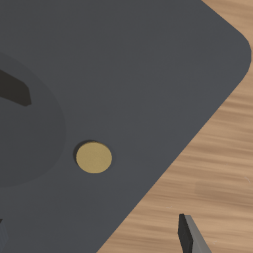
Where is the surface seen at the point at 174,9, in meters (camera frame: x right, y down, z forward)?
(0.025, -0.061, 0.128)

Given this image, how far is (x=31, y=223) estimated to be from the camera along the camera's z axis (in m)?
0.18

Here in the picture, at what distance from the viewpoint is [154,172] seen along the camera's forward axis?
16.5 centimetres

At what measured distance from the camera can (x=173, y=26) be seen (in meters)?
0.13

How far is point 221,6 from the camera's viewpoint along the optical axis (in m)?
0.13

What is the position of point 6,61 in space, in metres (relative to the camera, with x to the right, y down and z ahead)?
(-0.067, -0.036, 0.133)

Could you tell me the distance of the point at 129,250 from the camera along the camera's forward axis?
0.19 metres

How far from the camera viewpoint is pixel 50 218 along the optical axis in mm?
176

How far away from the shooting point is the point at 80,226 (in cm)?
18.0

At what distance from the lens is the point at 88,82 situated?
5.51 inches

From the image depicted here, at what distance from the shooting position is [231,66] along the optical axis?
141 millimetres
